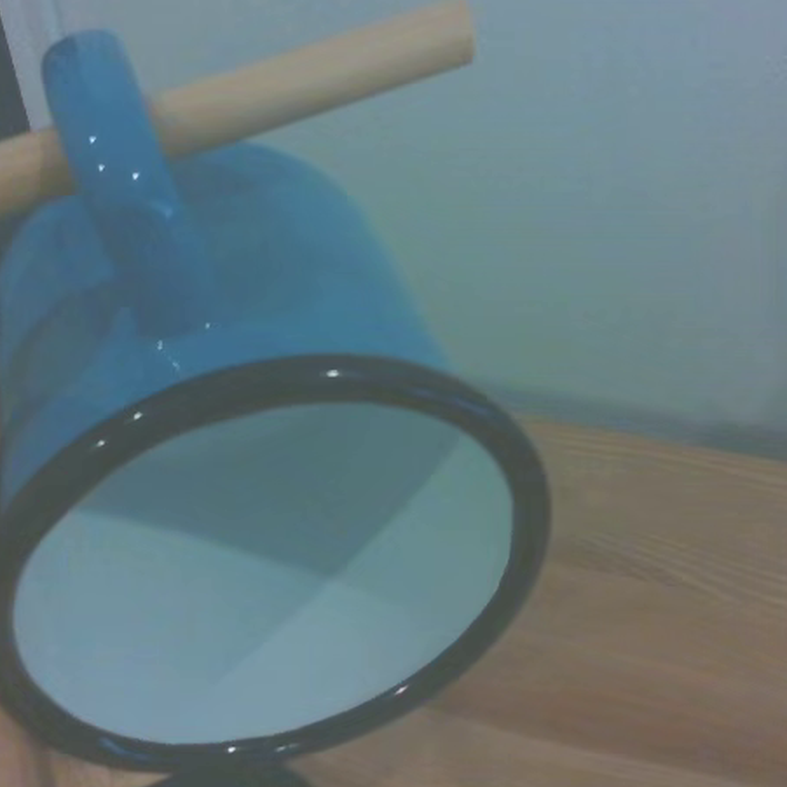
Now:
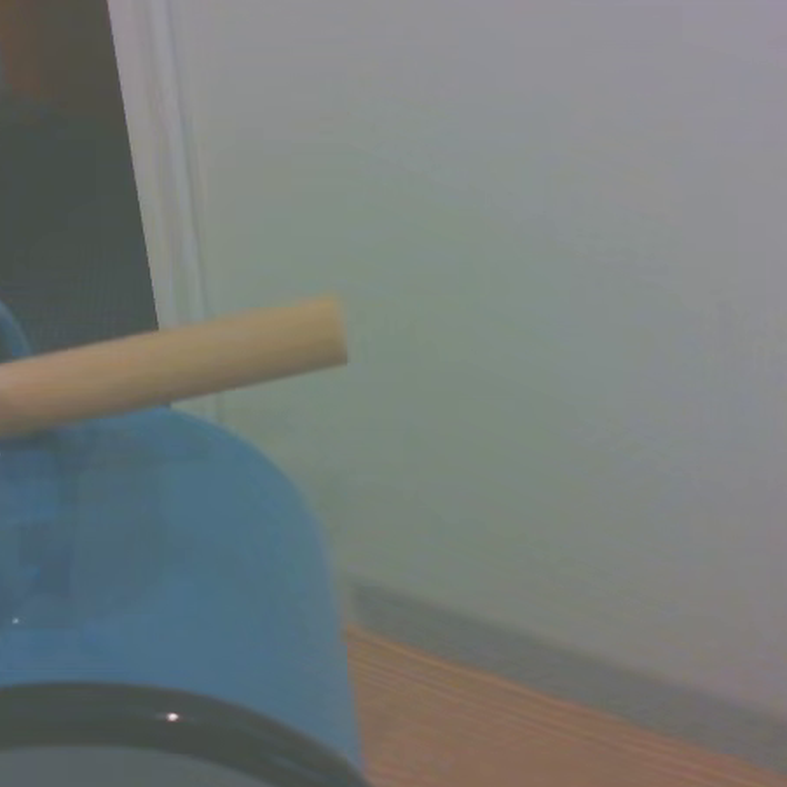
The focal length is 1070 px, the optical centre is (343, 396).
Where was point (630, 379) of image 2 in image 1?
[515, 108]
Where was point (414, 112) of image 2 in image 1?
out of view
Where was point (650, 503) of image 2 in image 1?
[534, 229]
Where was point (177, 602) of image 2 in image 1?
[333, 298]
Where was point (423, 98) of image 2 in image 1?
out of view
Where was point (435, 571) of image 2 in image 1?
hidden
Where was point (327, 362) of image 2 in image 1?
[457, 66]
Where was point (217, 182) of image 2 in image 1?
out of view
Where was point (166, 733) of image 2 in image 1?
[373, 395]
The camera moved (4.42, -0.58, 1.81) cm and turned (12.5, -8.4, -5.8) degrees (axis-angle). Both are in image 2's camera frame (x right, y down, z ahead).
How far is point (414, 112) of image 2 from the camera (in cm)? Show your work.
In image 1: out of view, so can't triangulate
Estimated depth ~ 67.9 cm
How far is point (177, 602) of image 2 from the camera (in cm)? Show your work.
In image 1: (333, 298)
Lens distortion: small
Without the rotation = (333, 298) rotated by (-12.5, 8.4, 5.8) degrees = (490, 540)
Shift in x = 490 - 177 = 313 px
Pixels from centre = 490 - 343 = 147 px
Depth = (focal length * move right - pixels from centre * move ahead) / shift = (1070 * 4.42 - 147 * 1.81) / 313 = (4729.4 - 266.07) / 313 = 4463.33 / 313 = 14.3 cm
